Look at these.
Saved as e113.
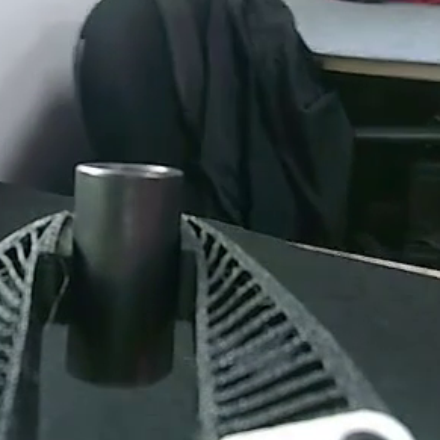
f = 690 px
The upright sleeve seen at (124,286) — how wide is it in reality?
1.9 cm
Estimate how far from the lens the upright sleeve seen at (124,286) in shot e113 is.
12.3 cm
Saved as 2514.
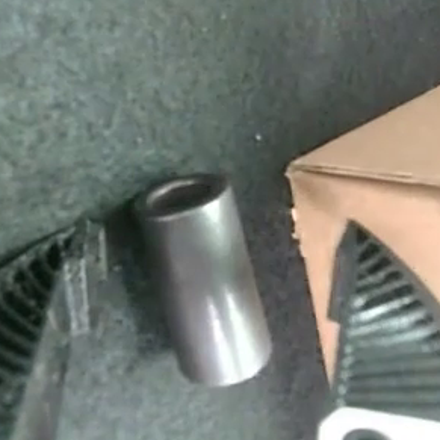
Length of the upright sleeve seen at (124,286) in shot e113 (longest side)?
3.9 cm
